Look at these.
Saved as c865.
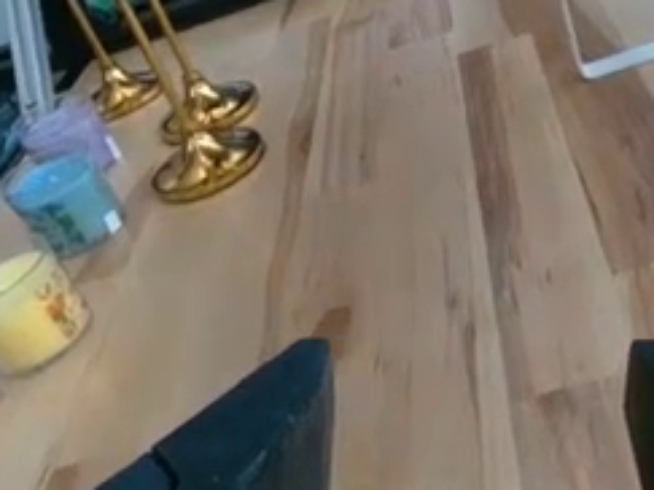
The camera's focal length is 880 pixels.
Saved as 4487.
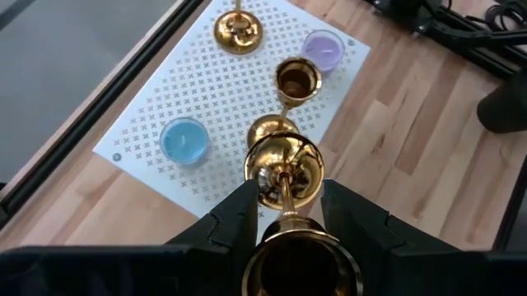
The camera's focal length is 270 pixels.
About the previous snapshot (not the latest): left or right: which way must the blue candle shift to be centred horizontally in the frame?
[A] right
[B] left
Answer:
A
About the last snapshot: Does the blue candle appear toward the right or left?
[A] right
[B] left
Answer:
B
